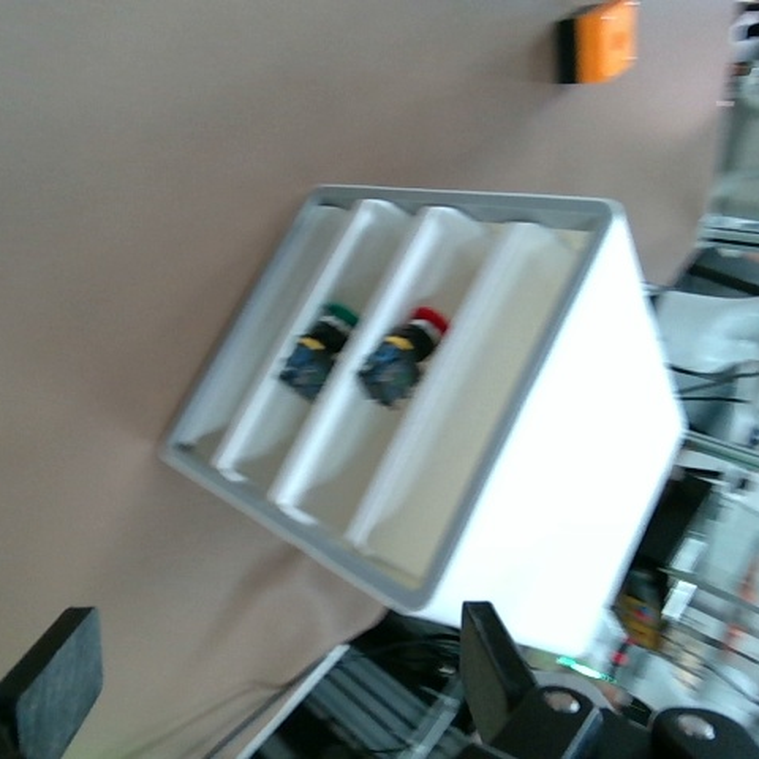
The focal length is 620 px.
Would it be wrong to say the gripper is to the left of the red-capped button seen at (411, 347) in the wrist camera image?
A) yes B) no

B) no

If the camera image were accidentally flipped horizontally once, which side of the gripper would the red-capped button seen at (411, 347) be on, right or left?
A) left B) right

A) left

